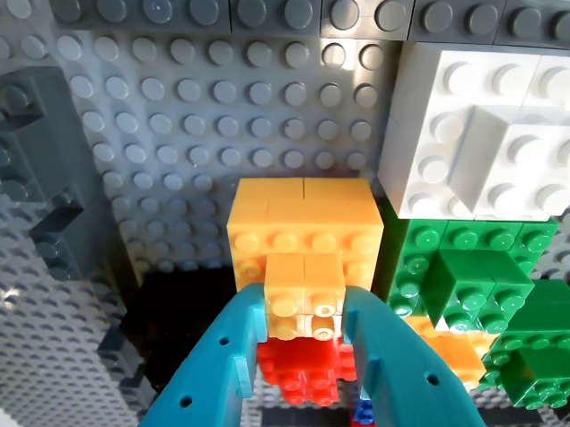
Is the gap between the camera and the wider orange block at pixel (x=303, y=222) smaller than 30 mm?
Nope.

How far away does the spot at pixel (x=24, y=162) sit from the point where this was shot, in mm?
61 mm.

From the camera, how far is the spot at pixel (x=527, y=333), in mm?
85 mm.

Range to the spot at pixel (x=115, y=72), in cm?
6.9 cm.

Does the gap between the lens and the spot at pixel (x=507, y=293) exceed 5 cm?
Yep.

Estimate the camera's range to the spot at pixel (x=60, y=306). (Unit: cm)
11.6 cm.

